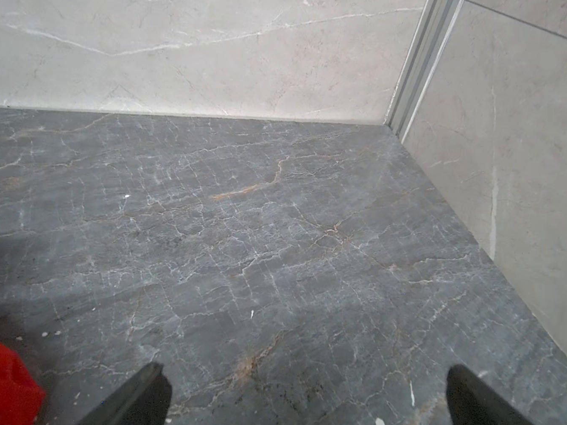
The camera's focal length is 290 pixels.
The z-distance from the camera to the point at (x=182, y=49) is 40 cm.
Checking the point at (x=62, y=35) against the point at (x=299, y=312), the farther from the camera turns out to be the point at (x=62, y=35).
The picture puts the point at (x=381, y=137) at a depth of 44 cm.
From the point at (x=105, y=26) to the point at (x=299, y=312) it is 40 cm.
The distance from the point at (x=381, y=137) to the point at (x=308, y=56) is 16 cm.
In camera coordinates, the point at (x=233, y=112) has a depth of 47 cm.
The point at (x=308, y=56) lies at roughly 43 cm from the camera.
The point at (x=105, y=26) sits 37 cm from the camera.
